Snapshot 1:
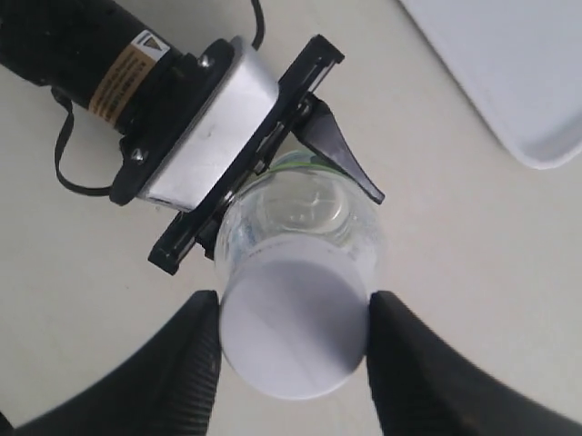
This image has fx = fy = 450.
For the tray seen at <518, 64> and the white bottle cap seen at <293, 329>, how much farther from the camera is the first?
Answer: about 10.0 inches
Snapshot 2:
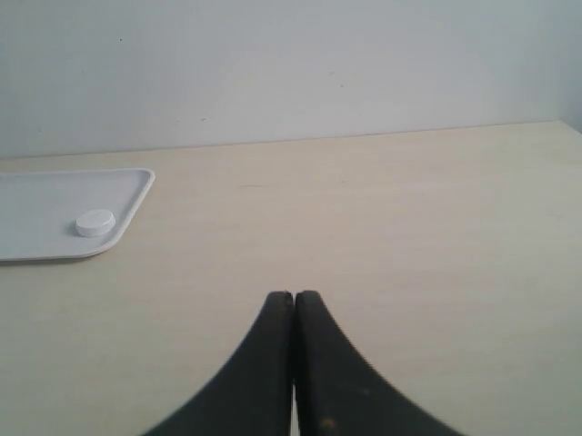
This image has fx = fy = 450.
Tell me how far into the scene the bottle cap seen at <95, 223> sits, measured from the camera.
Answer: about 20.3 inches
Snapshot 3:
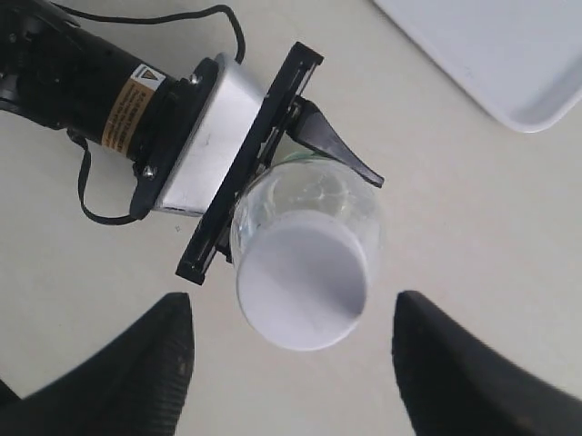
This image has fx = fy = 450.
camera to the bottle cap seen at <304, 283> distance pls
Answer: about 5.4 inches
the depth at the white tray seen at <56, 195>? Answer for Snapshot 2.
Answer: about 23.1 inches
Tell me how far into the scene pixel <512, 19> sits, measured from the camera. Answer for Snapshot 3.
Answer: about 14.6 inches
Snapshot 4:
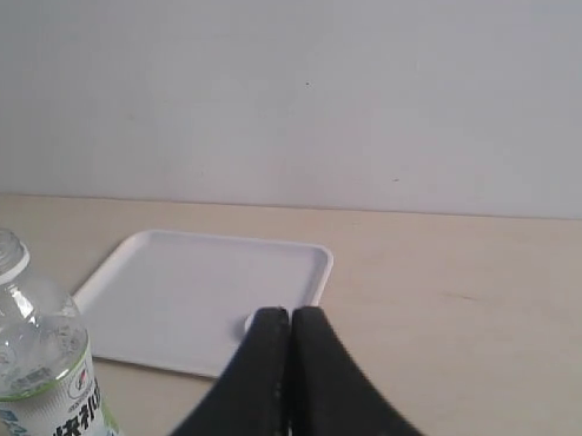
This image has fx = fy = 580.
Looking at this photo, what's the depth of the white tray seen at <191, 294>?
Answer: about 24.5 inches
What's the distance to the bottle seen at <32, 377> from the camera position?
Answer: about 13.8 inches
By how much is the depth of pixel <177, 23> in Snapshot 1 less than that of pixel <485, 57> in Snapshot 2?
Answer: 12.2 inches
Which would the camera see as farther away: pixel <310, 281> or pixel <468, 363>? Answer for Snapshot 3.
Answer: pixel <310, 281>
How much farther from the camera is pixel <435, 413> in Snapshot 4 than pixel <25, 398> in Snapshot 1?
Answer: 5.1 inches
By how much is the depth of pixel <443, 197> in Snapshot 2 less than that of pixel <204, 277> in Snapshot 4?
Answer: 4.0 inches
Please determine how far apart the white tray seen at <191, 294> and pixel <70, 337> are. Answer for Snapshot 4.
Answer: about 10.2 inches
